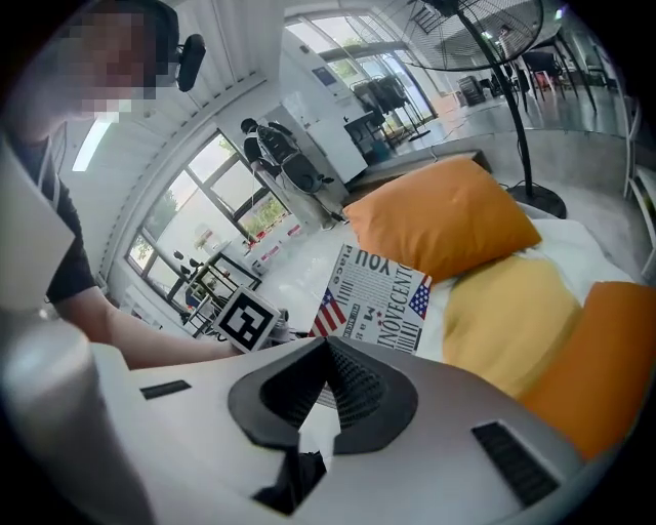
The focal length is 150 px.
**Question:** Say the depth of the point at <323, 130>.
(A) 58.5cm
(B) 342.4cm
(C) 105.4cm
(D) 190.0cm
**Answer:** D

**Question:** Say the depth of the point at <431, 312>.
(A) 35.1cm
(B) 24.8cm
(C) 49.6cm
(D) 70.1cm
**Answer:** A

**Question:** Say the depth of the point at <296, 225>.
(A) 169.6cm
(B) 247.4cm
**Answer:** B

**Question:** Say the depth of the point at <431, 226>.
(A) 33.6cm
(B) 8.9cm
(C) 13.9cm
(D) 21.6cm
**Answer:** A

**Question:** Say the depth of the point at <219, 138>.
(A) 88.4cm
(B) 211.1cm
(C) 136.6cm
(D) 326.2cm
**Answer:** B

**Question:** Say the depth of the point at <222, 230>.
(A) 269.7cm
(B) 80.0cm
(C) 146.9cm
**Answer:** A

